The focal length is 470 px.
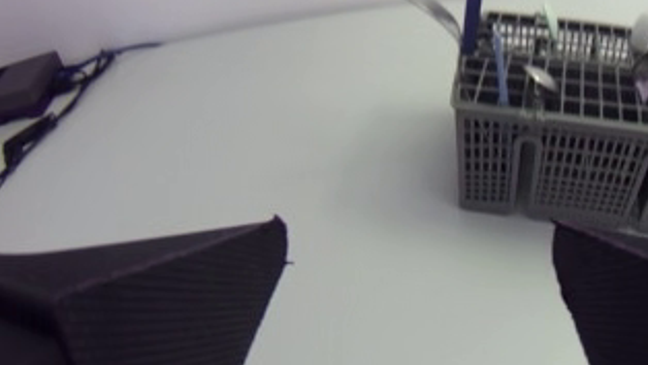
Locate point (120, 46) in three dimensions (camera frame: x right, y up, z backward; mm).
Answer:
(-375, 224, -761)

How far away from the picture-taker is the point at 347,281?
38.1 cm

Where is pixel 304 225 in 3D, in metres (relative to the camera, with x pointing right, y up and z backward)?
(-0.019, -0.040, -0.430)

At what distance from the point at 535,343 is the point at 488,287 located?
6.1 centimetres

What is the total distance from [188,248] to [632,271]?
0.073m

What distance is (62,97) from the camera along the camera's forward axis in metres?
0.692

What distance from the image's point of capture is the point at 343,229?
0.418 metres

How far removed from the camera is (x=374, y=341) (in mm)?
341

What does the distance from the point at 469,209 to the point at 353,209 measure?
0.105 metres

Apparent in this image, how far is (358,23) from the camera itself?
0.659 meters

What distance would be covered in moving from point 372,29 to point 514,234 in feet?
1.273

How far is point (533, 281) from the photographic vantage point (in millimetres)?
339

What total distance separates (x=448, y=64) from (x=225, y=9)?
0.378 meters

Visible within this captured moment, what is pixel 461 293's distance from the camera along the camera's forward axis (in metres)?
0.350

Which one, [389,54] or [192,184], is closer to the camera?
[192,184]

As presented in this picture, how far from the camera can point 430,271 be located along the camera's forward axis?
1.214 ft

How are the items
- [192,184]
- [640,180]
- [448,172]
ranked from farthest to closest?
[192,184]
[448,172]
[640,180]

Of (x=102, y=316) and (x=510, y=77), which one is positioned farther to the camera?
(x=510, y=77)

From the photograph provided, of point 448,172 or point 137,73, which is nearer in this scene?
point 448,172

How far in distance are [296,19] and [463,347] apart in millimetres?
566

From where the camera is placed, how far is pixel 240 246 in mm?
91

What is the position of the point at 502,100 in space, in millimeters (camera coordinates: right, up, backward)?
(123, 56, -304)

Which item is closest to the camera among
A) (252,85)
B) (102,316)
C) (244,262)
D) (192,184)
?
(102,316)
